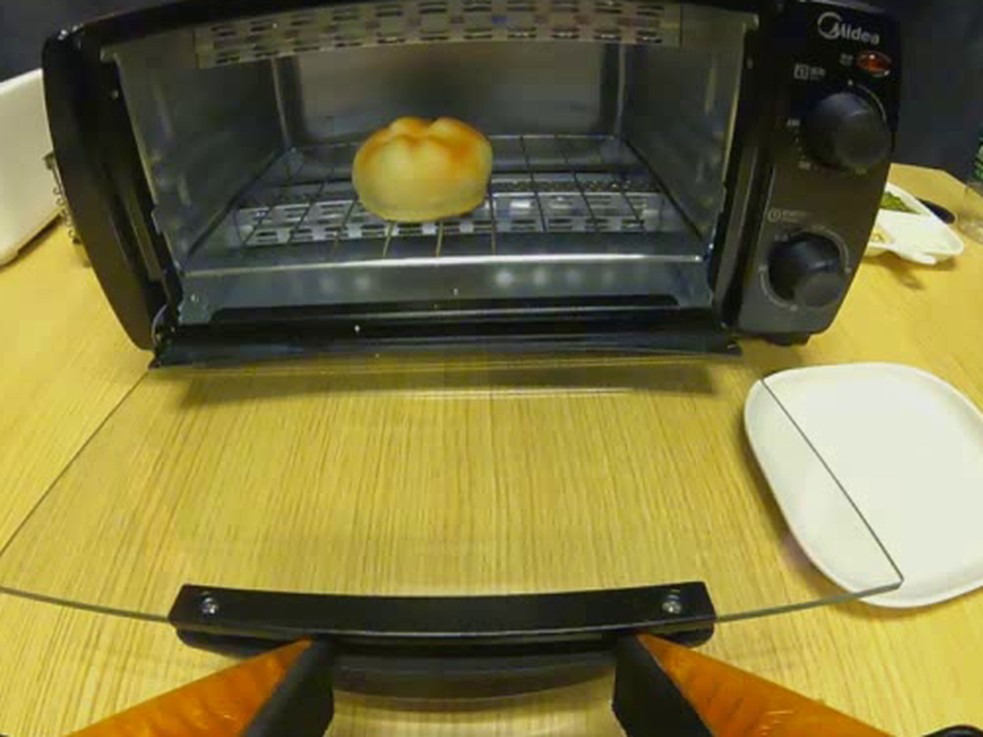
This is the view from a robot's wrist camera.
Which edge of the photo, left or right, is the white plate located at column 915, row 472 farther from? Left.
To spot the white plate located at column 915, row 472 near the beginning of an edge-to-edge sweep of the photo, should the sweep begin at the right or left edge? Right.
